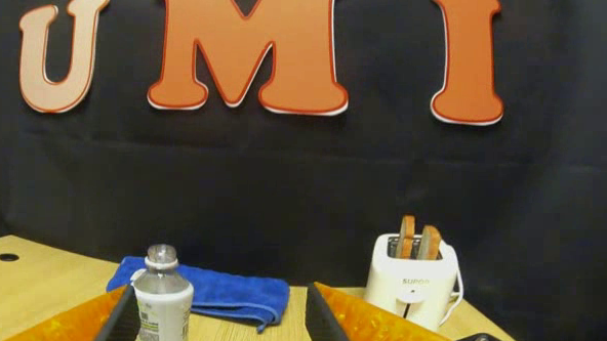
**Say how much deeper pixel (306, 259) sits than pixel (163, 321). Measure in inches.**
13.4

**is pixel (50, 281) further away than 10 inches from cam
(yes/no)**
Yes

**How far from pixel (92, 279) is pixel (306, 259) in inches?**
15.6

